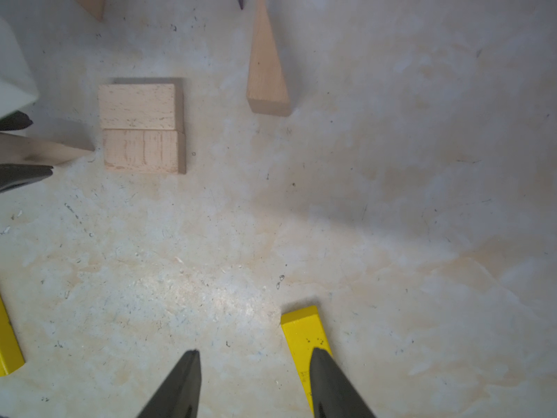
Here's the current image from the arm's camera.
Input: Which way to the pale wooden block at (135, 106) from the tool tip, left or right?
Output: Left
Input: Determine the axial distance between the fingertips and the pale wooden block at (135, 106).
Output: 11.8 centimeters
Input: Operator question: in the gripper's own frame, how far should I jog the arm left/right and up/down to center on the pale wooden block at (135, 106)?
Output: Left by 8.9 centimeters; up by 7.7 centimeters
